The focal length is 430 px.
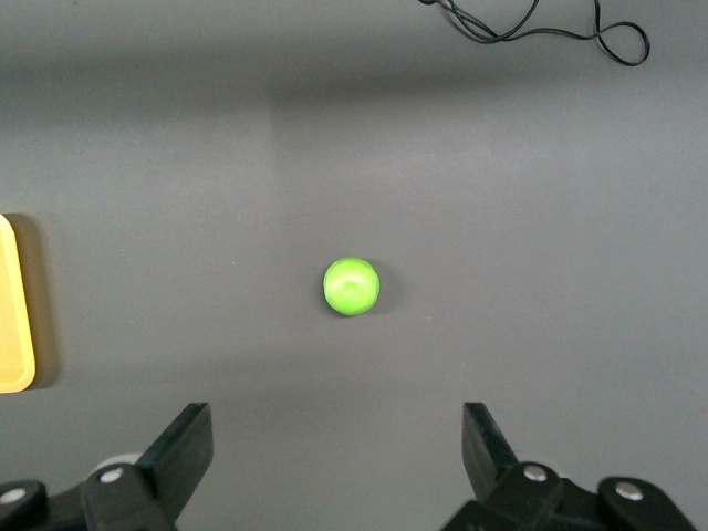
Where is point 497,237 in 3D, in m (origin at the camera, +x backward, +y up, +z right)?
(-0.612, 0.043, 0.201)

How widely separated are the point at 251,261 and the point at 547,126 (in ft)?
1.507

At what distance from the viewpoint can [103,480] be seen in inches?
4.07

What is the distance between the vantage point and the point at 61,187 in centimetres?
61.5

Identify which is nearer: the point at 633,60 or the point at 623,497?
the point at 623,497

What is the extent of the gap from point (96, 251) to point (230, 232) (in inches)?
7.94

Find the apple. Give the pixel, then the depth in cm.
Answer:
(352, 285), 54.7 cm

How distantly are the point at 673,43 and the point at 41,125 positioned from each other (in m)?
0.890

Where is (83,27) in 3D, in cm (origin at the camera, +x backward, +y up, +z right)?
(-59.1, 33.5, -38.1)

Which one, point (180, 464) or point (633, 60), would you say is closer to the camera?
point (180, 464)

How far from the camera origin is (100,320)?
2.083ft

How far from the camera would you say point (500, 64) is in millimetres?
587

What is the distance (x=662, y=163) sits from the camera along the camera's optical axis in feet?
1.958

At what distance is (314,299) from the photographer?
0.626 m

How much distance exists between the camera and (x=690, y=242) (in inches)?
23.91

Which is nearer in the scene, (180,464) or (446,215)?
(180,464)

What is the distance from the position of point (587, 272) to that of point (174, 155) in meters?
0.617

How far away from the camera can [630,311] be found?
2.031 feet
